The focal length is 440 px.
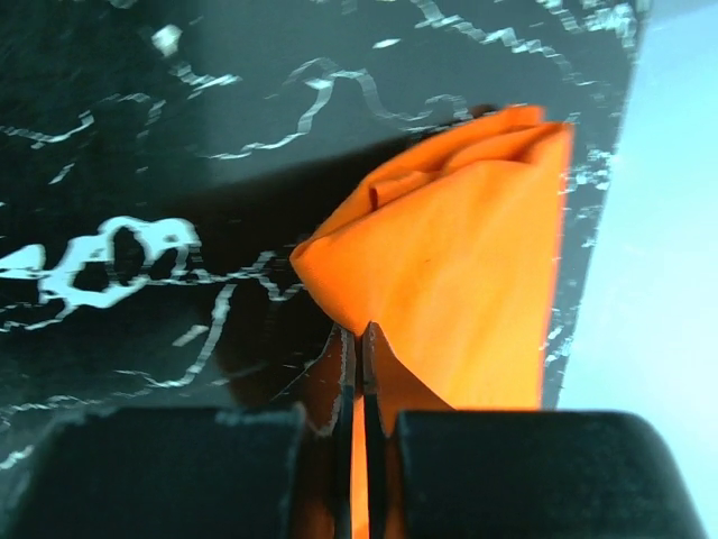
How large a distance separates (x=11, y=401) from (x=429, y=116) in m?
0.199

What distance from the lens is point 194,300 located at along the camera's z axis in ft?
0.487

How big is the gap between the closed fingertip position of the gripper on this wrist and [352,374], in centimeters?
5.2

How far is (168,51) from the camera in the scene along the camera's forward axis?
12.3 centimetres

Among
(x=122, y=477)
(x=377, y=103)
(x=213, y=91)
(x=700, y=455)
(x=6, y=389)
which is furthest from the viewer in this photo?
(x=700, y=455)

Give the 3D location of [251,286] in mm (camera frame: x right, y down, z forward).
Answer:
(-42, 5, 165)

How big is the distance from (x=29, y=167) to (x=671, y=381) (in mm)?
596

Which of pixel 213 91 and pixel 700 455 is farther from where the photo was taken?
pixel 700 455

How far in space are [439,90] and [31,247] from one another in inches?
7.30

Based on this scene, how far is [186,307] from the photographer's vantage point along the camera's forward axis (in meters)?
0.147

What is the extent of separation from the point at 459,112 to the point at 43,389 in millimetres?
220

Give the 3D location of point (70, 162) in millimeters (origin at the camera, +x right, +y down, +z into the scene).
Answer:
(-76, -29, 112)

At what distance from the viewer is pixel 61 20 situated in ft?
0.341

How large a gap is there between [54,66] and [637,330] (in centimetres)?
57.5

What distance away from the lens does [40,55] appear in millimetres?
103

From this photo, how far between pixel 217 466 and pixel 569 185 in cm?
43.2

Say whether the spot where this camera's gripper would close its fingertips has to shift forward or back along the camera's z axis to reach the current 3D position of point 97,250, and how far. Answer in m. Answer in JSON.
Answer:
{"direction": "back", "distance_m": 0.027}

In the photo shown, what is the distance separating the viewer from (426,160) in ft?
0.644

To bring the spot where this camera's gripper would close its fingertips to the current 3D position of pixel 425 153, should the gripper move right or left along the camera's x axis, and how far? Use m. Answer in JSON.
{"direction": "right", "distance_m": 0.030}

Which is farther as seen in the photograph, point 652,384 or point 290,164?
point 652,384

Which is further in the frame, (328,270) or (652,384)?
(652,384)

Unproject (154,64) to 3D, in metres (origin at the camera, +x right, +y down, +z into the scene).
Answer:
(-0.058, -0.058, 0.121)

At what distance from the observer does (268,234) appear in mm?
165

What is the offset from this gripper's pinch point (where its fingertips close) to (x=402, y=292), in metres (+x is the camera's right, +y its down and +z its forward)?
(0.017, -0.012, 0.020)

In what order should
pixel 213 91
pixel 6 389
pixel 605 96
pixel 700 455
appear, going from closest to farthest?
pixel 6 389, pixel 213 91, pixel 605 96, pixel 700 455

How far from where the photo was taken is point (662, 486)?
30mm

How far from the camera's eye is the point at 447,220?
7.33 inches
